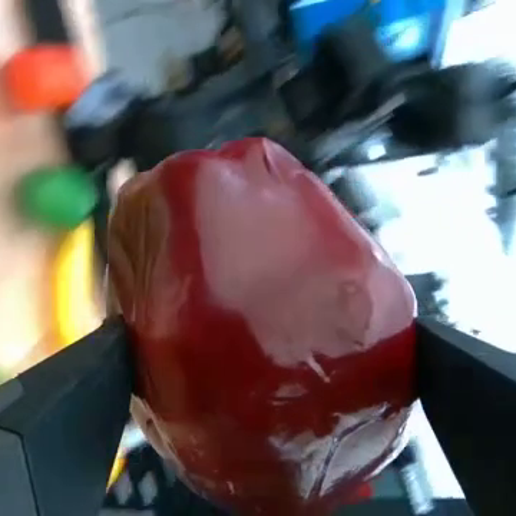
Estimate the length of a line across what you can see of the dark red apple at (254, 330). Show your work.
Real size ≈ 5.7 cm
Opposite edges: (132, 351), (414, 305)
Size in pixels = √((414 - 132)² + (351 - 305)²) = 286 px
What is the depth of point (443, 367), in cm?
8.8
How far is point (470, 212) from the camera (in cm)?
436.0
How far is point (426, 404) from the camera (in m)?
0.10
